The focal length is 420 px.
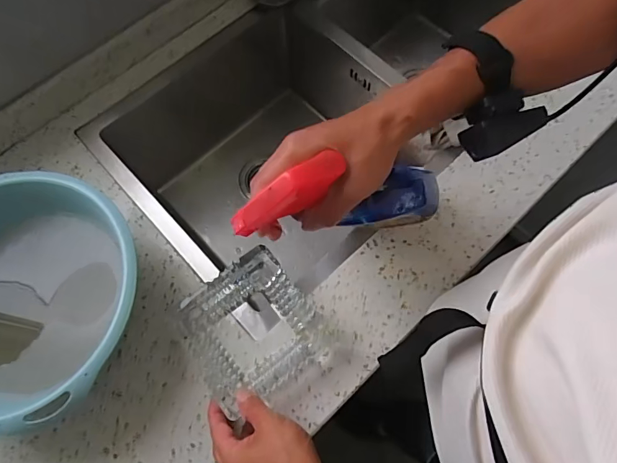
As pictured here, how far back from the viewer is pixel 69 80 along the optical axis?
2.039 feet

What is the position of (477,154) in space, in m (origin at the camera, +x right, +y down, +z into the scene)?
(0.139, -0.063, 0.349)

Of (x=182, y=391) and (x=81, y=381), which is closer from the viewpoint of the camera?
(x=81, y=381)

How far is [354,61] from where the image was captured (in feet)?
2.314

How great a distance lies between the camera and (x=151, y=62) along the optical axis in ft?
2.279

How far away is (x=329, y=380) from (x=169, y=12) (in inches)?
23.22

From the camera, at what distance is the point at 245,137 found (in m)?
0.844

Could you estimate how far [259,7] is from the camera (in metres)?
0.707

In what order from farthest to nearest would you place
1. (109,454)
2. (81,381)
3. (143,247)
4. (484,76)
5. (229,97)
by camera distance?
1. (229,97)
2. (143,247)
3. (109,454)
4. (81,381)
5. (484,76)

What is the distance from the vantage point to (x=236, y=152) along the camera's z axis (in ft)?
2.792

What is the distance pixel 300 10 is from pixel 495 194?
17.81 inches

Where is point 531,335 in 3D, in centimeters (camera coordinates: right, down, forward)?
(15.6, 7.3, 29.6)

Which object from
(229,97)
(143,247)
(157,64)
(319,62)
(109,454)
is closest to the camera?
(109,454)

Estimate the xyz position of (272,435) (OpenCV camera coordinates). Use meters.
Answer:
(-0.035, 0.195, 0.403)

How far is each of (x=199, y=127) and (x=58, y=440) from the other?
0.650 m

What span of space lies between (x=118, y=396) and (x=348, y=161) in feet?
1.315

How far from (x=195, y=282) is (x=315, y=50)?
0.497m

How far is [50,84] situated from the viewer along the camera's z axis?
60.6 centimetres

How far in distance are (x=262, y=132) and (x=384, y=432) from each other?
901 mm

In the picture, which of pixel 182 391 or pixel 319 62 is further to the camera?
pixel 319 62

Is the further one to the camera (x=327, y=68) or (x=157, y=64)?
(x=327, y=68)

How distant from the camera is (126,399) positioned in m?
0.502

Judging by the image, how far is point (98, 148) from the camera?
0.626m
